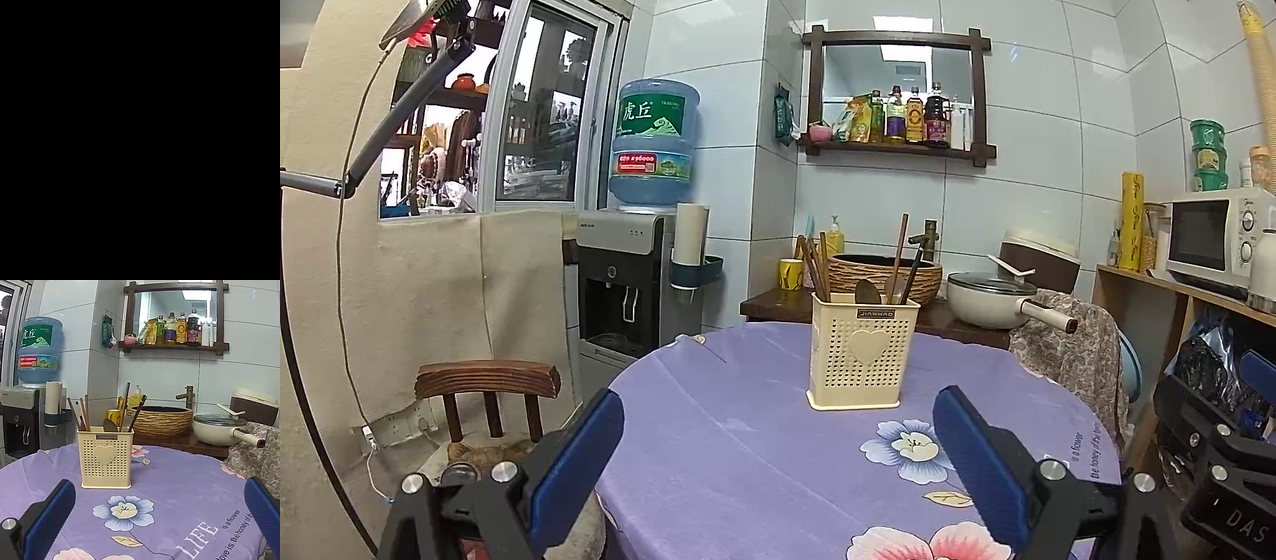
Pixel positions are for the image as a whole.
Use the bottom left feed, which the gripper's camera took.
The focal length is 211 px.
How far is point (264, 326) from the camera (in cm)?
122.9
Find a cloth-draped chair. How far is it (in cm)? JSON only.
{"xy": [271, 457], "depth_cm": 89.8}
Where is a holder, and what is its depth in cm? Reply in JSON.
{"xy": [106, 457], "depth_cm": 50.3}
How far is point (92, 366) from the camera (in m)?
1.164
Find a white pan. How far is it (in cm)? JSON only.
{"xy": [220, 428], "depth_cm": 93.2}
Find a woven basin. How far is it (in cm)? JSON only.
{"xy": [161, 420], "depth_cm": 104.7}
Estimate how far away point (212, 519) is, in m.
0.385
